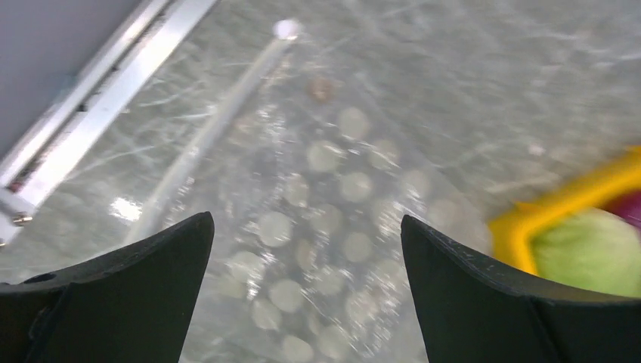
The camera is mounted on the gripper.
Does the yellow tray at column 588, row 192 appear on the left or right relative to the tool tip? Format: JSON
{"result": "right"}
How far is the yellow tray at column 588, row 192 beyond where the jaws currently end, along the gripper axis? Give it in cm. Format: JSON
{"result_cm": 9.6}
